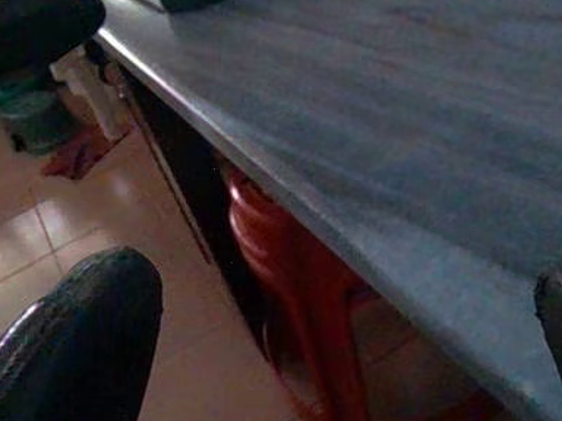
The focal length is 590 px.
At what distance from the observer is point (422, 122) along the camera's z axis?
0.208m

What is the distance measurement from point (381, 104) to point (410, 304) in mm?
100

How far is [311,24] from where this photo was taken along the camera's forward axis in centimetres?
30.9

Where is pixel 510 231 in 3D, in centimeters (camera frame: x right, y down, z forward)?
(6.1, 0.6, 15.5)

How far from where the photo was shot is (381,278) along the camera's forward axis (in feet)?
0.521

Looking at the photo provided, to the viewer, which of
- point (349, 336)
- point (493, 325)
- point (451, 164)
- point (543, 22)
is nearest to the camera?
point (493, 325)

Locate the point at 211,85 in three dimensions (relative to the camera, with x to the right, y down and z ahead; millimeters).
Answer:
(-33, -59, 286)

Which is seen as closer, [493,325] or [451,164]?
[493,325]

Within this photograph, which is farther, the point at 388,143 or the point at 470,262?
the point at 388,143

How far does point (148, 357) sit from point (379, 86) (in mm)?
169

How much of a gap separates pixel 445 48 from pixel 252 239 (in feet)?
1.265

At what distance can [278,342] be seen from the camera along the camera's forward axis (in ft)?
3.067

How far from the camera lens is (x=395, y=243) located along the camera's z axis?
0.543 feet

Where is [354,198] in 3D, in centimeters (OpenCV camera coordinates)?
(2.3, -0.4, 18.7)

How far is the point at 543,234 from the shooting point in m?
0.151

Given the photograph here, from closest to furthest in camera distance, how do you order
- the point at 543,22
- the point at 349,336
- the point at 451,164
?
the point at 451,164, the point at 543,22, the point at 349,336

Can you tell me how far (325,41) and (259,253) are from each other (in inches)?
13.45

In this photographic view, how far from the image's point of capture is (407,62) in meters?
0.245

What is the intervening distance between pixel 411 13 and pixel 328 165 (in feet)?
0.388

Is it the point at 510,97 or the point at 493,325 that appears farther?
the point at 510,97

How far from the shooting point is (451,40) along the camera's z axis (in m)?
0.250

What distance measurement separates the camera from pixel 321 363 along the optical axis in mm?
622

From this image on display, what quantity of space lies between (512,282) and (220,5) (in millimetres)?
288
